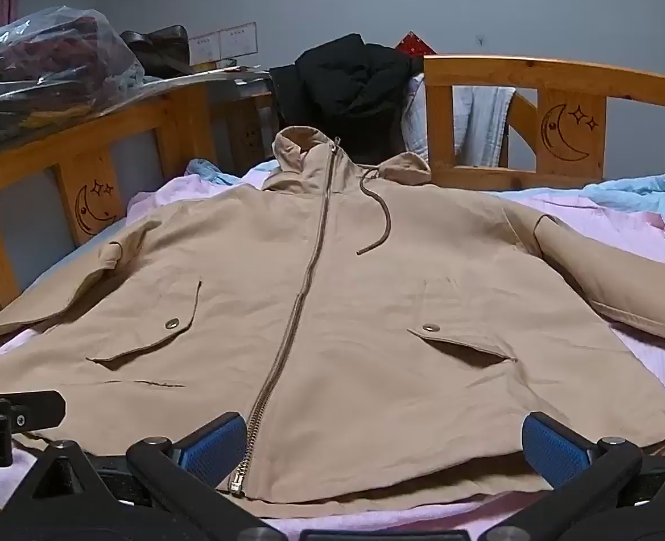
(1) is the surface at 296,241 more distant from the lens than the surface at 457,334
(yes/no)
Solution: yes
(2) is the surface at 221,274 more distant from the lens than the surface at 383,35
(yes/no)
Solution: no
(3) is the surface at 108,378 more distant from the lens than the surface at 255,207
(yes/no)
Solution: no
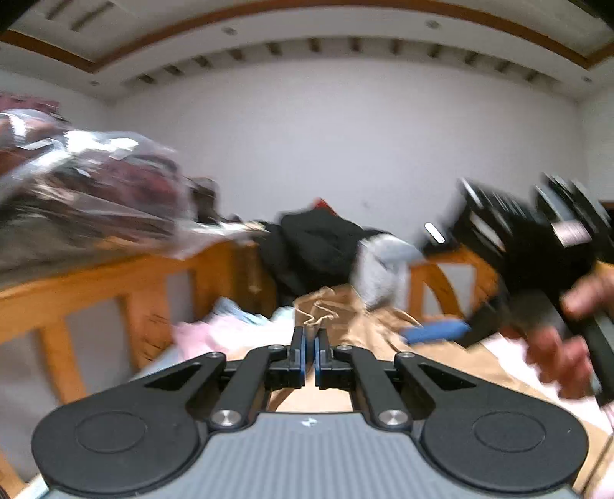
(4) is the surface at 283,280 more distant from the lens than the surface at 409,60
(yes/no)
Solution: no
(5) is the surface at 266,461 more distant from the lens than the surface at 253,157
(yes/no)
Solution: no
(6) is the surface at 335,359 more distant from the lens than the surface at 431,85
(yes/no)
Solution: no
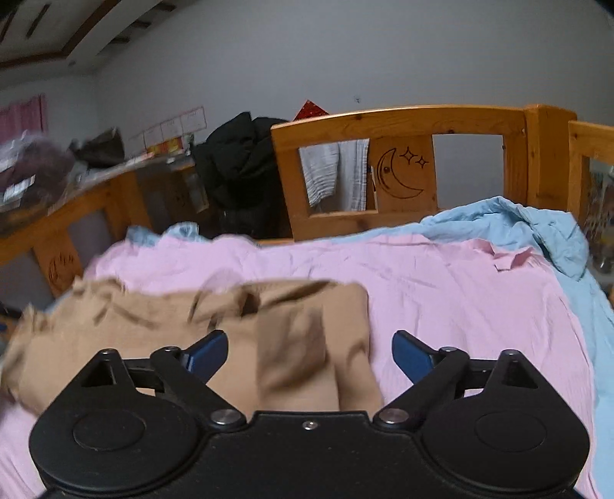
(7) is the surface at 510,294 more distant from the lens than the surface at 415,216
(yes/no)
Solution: no
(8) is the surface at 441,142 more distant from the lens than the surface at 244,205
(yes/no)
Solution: yes
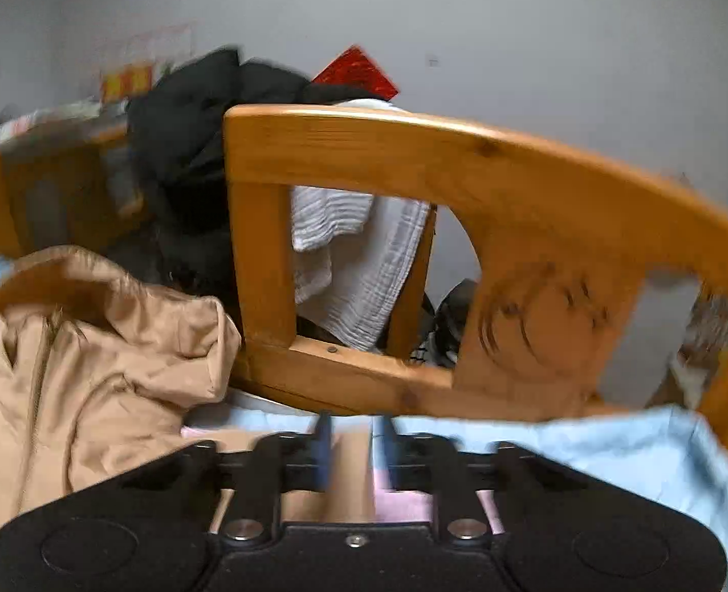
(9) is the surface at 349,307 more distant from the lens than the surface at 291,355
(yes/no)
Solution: yes
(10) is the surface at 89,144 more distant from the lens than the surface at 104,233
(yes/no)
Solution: no
